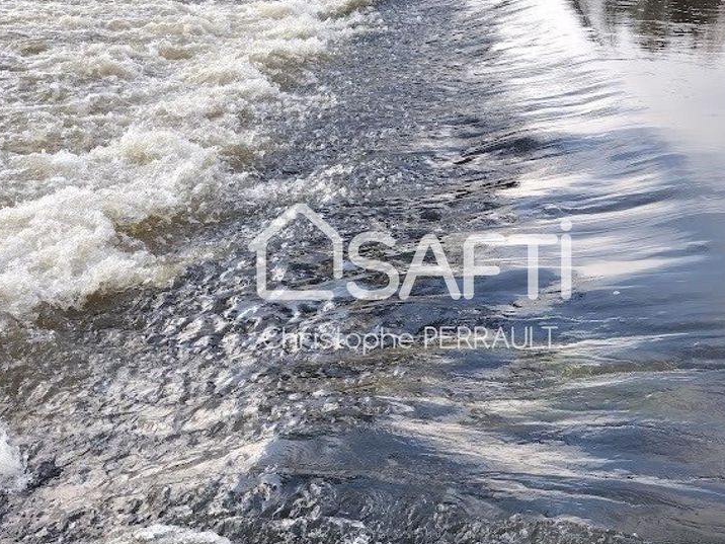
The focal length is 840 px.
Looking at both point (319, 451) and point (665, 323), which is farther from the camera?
point (665, 323)

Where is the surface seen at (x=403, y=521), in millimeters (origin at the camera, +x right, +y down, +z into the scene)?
(159, 961, 3241)

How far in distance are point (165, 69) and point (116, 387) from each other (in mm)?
6461

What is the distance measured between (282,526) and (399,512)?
46cm

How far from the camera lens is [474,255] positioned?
5592 mm

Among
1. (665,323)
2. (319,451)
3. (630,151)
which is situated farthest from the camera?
(630,151)

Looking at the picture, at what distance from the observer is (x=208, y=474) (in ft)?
11.8

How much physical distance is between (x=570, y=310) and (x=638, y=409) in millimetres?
1069

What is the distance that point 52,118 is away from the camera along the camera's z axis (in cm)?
819

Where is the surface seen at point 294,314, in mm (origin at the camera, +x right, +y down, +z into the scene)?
(-408, 256, 5086)

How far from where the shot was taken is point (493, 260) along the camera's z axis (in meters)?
5.49

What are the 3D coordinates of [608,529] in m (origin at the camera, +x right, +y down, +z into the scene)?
(0.92, 0.96, 3.10)

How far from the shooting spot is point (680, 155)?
666cm

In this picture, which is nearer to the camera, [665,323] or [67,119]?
[665,323]

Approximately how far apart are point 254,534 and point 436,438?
95cm

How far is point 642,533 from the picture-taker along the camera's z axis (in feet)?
10.1

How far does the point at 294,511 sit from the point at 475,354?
151cm

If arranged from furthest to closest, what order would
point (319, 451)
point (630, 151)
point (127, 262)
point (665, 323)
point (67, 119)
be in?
point (67, 119) > point (630, 151) > point (127, 262) > point (665, 323) > point (319, 451)

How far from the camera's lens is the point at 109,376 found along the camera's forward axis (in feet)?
14.9

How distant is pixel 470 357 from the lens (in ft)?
14.5

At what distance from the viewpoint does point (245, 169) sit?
7443 mm

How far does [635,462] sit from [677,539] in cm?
48

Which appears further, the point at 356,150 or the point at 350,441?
the point at 356,150
